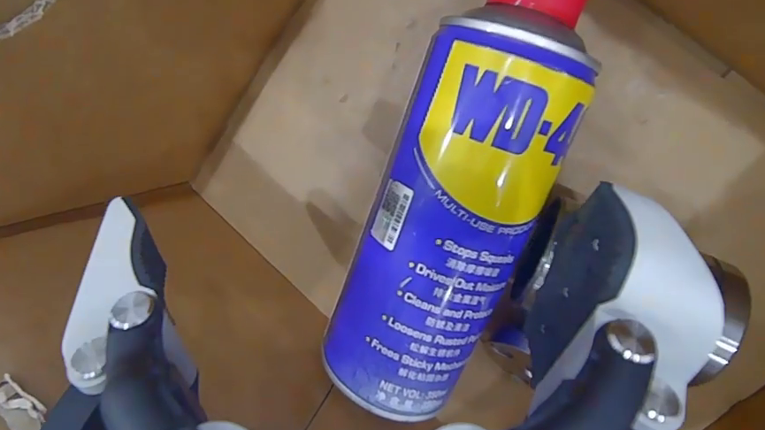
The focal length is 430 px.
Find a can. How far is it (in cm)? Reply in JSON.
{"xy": [504, 87], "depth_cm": 13.3}
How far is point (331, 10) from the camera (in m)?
0.214
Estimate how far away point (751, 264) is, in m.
0.172
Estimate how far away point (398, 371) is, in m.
0.157
